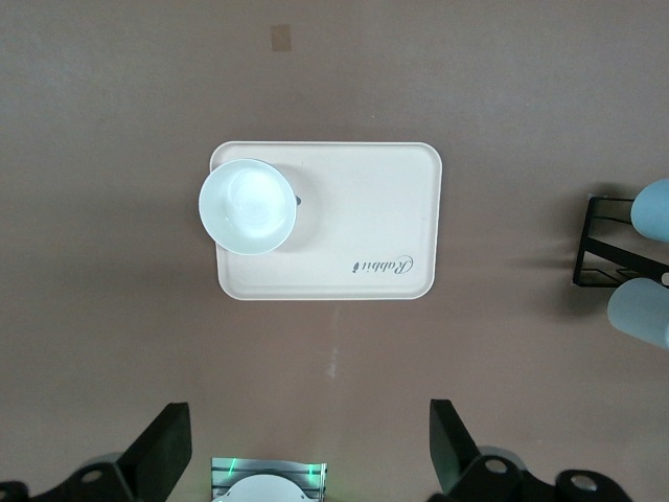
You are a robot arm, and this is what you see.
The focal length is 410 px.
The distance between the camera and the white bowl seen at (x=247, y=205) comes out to fifty-four centimetres.
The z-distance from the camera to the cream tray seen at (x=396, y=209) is fifty-six centimetres.
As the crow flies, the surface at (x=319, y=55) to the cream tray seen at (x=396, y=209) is twenty-two centimetres.
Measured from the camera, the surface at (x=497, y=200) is fifty-six centimetres away.
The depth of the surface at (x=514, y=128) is fifty-four centimetres.
